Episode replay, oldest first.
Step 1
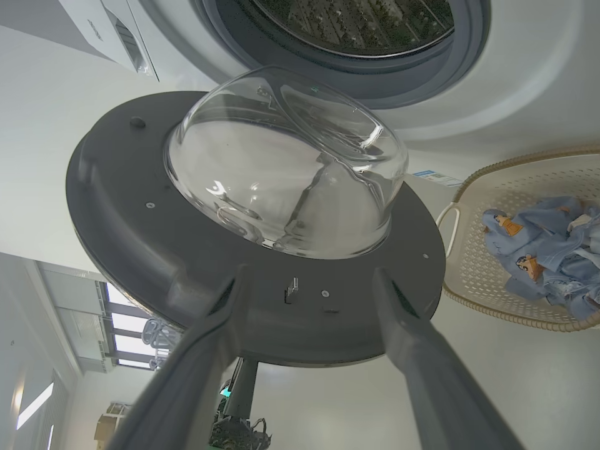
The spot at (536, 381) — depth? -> 46.1 centimetres
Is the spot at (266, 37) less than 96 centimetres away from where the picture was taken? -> yes
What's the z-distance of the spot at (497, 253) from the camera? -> 51.9 centimetres
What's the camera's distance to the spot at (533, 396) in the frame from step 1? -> 45.9 centimetres
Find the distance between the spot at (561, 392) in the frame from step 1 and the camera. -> 42.3 centimetres
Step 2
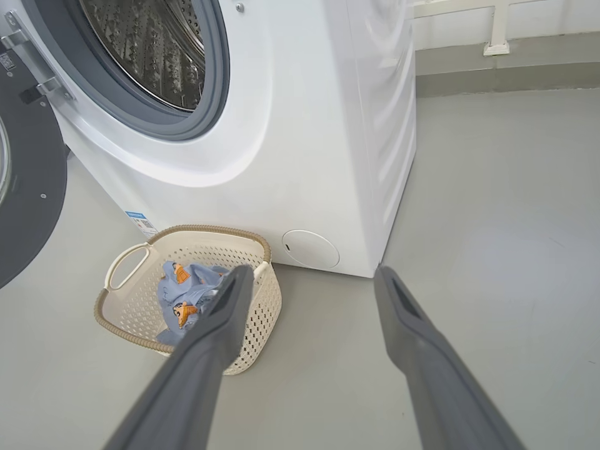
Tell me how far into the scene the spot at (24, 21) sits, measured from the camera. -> 42.2 centimetres
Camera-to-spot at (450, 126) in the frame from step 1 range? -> 46.1 centimetres
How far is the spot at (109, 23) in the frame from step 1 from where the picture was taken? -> 39.9 centimetres
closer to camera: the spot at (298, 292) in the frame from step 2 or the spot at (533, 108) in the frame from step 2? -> the spot at (298, 292) in the frame from step 2
